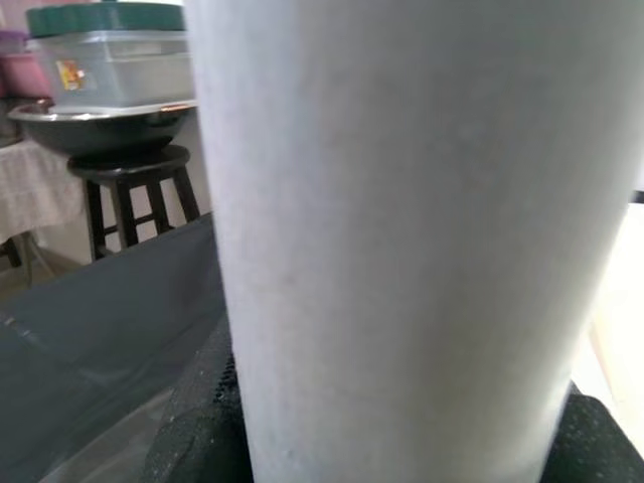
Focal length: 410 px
Where along the depth axis is point [111, 423], counting from the camera?
=> 0.252 meters
Where along the depth axis is point [346, 129], counting from the camera?
=> 0.043 meters
Where along the depth axis is point [70, 63], counting from the camera?
=> 0.868 meters
Where along the depth axis is point [590, 75], counting from the camera?
=> 0.041 meters
Where along the depth axis is point [354, 45], counting from the camera?
=> 0.040 meters
Where along the depth axis is point [52, 461], counting from the camera?
=> 0.231 meters
Calculate the distance from point [111, 423] to point [70, 63].
=> 0.881 meters
